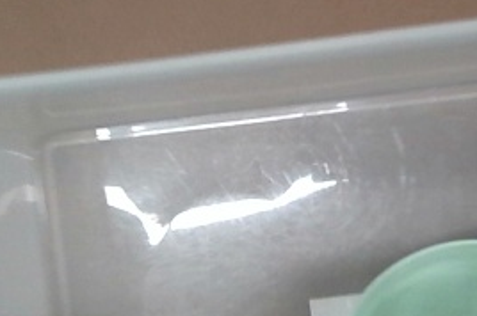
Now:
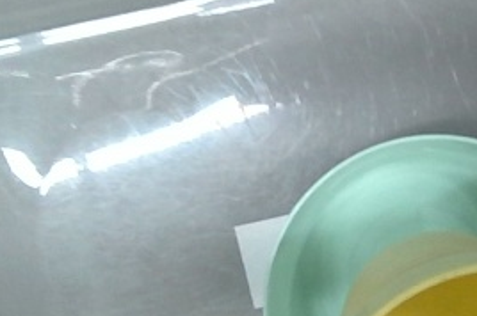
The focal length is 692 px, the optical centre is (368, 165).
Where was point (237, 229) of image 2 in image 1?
[311, 303]
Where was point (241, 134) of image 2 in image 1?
[323, 221]
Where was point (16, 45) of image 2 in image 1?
[150, 129]
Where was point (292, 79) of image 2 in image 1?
[372, 178]
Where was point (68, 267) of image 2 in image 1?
out of view
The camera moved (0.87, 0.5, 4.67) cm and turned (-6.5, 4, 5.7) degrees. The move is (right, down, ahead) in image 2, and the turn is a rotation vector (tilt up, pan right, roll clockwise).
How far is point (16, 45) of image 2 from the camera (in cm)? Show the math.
Match in image 1: (150, 129)
Lens distortion: small
Without the rotation = (150, 129) rotated by (6.5, -4, -5.7) degrees = (86, 73)
Disparity in x = 86 − 16 = 70 px
Pixels from centre = 86 − 368 = -282 px
Depth = (focal length × move right − pixels from centre × move ahead) / disparity = (692 × 0.87 − (-282) × 4.67) / 70 = (602.04 − (-1316.94)) / 70 = 1918.98 / 70 = 27.4 cm
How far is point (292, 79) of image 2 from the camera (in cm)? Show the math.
Match in image 1: (372, 178)
Lens distortion: small
Without the rotation = (372, 178) rotated by (6.5, -4, -5.7) degrees = (321, 101)
Disparity in x = 321 − 292 = 29 px
Pixels from centre = 321 − 368 = -47 px
Depth = (focal length × move right − pixels from centre × move ahead) / disparity = (692 × 0.87 − (-47) × 4.67) / 29 = (602.04 − (-219.49)) / 29 = 821.53 / 29 = 28.3 cm
